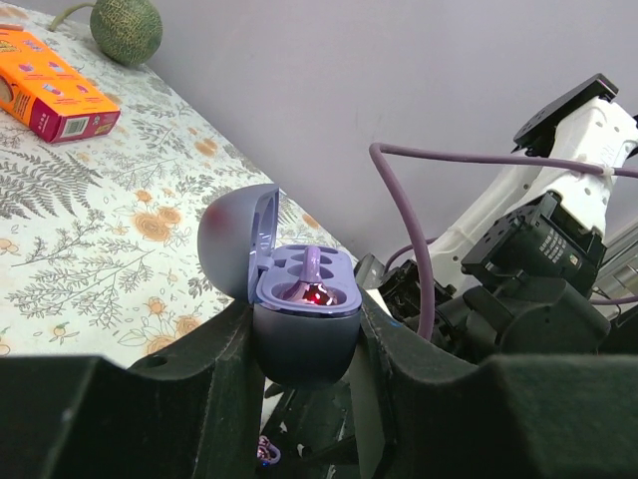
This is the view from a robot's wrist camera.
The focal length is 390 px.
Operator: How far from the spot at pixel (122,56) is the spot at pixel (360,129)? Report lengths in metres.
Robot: roughly 0.454m
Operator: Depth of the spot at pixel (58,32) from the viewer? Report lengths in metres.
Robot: roughly 0.656m
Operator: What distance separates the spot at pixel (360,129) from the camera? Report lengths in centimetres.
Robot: roughly 76.0cm
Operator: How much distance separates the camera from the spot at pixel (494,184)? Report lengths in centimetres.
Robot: roughly 48.9cm
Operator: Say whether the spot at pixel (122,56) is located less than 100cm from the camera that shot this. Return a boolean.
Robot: true
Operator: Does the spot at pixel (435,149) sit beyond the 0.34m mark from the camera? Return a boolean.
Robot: true
